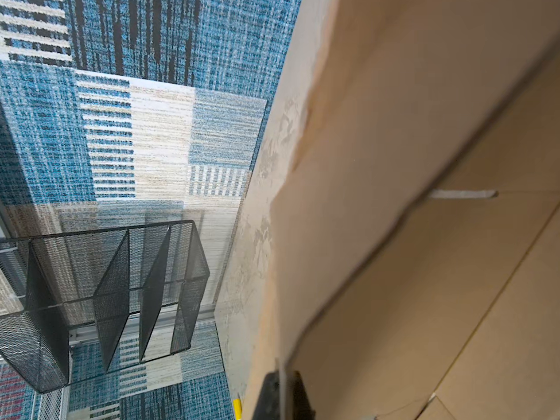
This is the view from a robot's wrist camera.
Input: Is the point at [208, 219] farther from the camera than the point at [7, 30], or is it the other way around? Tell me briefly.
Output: Probably the point at [208, 219].
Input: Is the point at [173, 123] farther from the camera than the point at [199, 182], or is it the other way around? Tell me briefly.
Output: Probably the point at [199, 182].
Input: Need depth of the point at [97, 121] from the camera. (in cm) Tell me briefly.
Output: Maybe 42.8 cm.
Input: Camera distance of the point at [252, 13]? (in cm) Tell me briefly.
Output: I'd say 39.3 cm.
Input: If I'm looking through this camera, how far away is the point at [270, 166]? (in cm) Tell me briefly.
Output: I'd say 45.2 cm.
